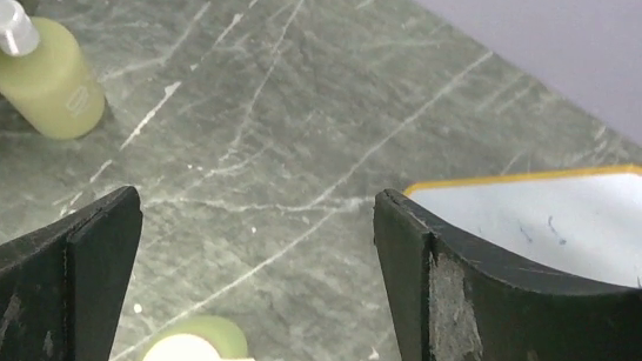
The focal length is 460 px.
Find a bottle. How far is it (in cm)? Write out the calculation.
Position in the image: (34, 64)
Edge pixels: (7, 98), (71, 34)
Size in pixels = √((71 - 7)² + (98 - 34)²) = 91 px
Real size ≈ 7.4 cm
Depth = focal length · real size / size in pixels = 460 · 7.4 / 91 = 37.4 cm
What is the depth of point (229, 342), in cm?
31.7
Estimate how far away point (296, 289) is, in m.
0.451
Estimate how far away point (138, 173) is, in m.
0.474
